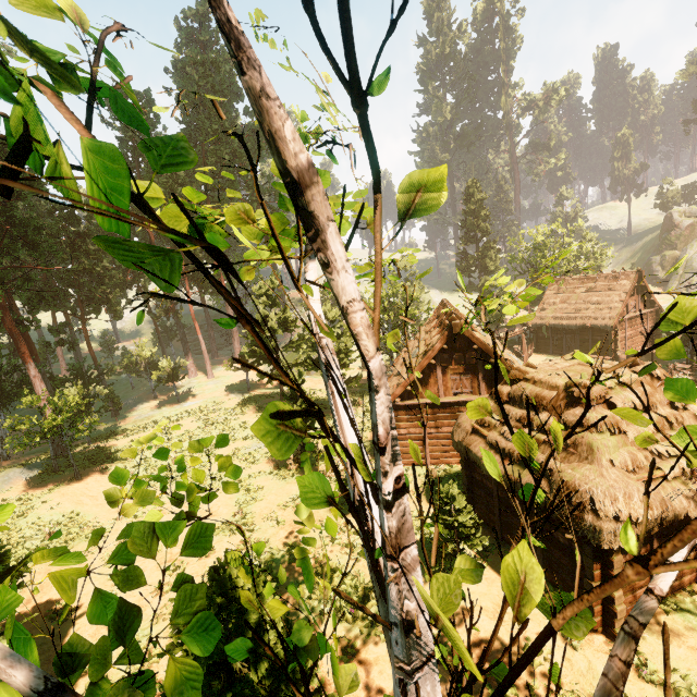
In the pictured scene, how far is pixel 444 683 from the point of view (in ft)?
30.5

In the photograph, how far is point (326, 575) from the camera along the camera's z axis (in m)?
13.1

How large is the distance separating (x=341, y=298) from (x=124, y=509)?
5030 millimetres

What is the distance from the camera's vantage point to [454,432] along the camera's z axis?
14281 mm

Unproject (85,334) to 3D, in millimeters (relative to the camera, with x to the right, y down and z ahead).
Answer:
(-29527, -1528, 39125)

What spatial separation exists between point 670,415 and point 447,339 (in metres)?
8.83

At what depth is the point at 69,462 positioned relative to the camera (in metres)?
24.5

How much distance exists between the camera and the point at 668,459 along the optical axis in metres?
9.67

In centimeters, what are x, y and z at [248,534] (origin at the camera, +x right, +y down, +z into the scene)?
(-461, 858, 1611)

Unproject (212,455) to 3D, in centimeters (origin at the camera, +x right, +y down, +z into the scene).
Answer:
(-963, 762, 2475)

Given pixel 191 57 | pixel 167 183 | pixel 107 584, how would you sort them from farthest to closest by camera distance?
pixel 191 57 > pixel 167 183 > pixel 107 584

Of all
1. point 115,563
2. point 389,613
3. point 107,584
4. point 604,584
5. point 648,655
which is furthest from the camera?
point 107,584

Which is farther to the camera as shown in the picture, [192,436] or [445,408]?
[192,436]

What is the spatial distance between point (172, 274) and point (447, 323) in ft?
58.2

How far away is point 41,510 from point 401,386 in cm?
2068

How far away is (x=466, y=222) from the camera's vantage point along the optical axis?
54781 millimetres

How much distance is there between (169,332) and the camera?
189 feet

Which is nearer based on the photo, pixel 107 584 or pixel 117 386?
pixel 107 584

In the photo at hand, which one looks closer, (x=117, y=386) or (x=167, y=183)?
(x=167, y=183)

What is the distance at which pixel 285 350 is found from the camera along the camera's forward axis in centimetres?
3159

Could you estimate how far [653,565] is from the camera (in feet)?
3.78

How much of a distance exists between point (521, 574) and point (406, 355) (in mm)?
23162

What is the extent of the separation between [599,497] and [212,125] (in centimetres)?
5315
